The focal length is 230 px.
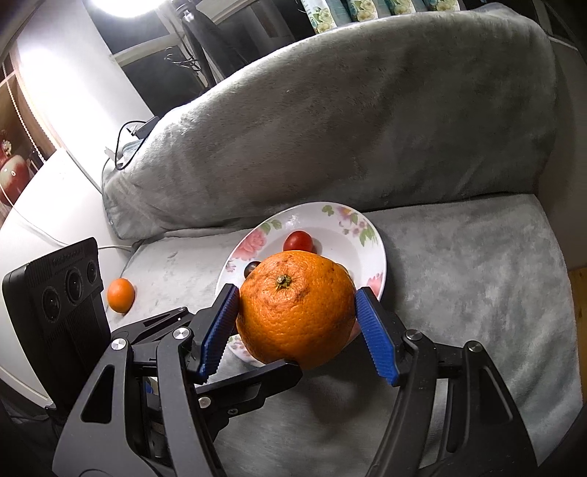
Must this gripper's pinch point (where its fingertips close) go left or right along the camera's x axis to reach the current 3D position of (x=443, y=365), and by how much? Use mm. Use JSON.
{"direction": "right", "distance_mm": 53}

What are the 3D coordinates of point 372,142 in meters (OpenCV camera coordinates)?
(0.072, -0.082, 0.189)

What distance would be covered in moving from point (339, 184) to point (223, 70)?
0.23 meters

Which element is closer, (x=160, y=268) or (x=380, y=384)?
(x=380, y=384)

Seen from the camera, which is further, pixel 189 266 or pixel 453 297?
pixel 189 266

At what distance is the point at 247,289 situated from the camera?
121 mm

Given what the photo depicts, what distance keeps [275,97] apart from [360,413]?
0.27m

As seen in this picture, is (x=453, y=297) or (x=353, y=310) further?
(x=453, y=297)

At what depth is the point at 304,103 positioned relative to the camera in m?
0.17

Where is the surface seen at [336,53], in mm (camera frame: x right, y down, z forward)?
(33, -139, 134)

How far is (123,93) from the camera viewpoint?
461mm

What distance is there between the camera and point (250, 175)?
24.9 centimetres

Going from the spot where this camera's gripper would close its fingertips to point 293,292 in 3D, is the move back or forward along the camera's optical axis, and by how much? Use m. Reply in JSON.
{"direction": "back", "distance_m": 0.021}

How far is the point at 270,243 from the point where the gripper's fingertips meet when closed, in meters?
0.14

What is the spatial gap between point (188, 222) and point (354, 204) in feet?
0.99

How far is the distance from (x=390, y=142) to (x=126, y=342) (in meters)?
0.23

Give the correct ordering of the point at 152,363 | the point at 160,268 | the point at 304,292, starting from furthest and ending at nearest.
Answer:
the point at 160,268, the point at 304,292, the point at 152,363

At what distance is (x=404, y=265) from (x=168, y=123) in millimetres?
317

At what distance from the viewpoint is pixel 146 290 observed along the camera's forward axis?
36.9 centimetres

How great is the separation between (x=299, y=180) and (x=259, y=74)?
123 mm

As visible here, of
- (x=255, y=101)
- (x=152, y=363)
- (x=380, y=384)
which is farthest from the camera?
(x=255, y=101)

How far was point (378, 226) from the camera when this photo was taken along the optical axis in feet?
0.76

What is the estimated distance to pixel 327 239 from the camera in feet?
0.78

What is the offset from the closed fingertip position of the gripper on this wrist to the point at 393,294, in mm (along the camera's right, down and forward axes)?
(83, 18, 47)

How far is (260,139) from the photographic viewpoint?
0.695ft

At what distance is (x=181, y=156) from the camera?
24.6cm

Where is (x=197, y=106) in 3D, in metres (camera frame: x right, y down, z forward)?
(-0.108, -0.138, 0.205)
